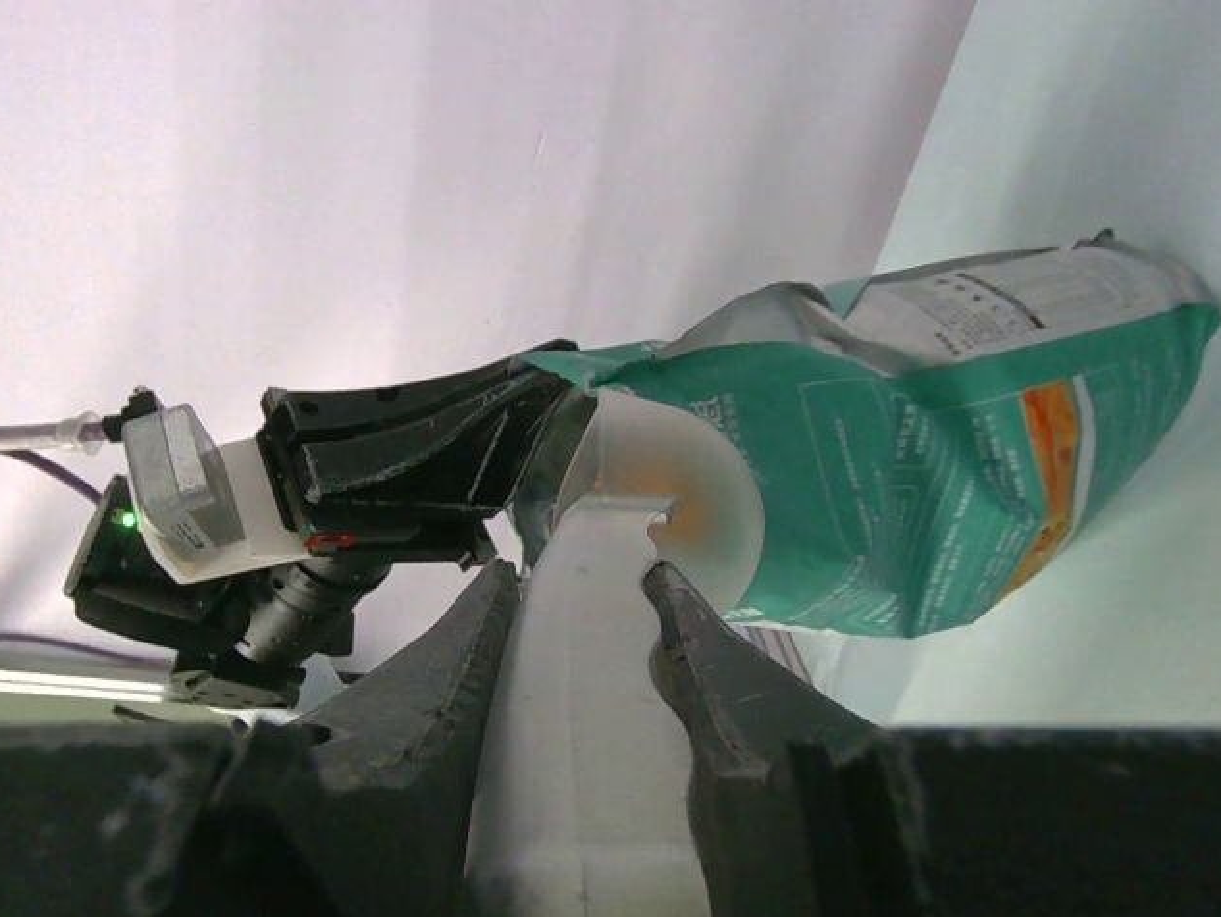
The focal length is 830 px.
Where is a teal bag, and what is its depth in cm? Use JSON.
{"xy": [944, 399], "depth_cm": 33.1}
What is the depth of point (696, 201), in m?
0.787
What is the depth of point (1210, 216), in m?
0.435
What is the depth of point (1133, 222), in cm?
48.7
